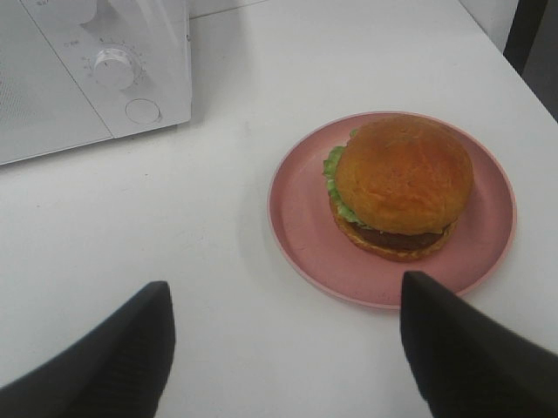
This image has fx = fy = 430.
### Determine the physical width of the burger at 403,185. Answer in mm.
approx. 117 millimetres

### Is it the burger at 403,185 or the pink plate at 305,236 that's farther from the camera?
the pink plate

